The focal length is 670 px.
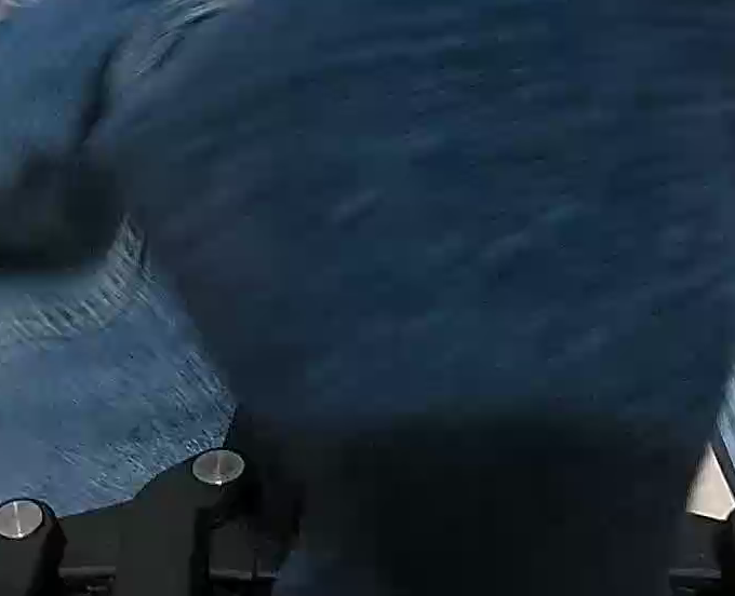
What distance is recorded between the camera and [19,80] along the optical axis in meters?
0.19

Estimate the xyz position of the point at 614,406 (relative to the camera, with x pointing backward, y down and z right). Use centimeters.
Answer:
(-6.3, 1.2, 2.4)

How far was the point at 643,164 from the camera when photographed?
0.06 m

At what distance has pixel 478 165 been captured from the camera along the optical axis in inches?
2.51

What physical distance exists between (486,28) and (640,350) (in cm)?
3.6

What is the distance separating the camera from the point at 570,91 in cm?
6.2

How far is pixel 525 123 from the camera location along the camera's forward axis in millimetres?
63

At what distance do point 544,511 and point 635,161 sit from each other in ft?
0.12

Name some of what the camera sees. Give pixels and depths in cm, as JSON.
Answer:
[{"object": "dark blue garment", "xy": [458, 150], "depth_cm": 6.4}]

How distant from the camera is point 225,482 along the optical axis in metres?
0.08

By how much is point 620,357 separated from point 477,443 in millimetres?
17

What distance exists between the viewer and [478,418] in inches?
2.51

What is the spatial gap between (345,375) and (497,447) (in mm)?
17

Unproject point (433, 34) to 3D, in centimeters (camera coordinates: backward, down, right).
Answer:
(-6.3, -2.6, 0.7)

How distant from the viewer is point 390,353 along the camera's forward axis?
66 millimetres
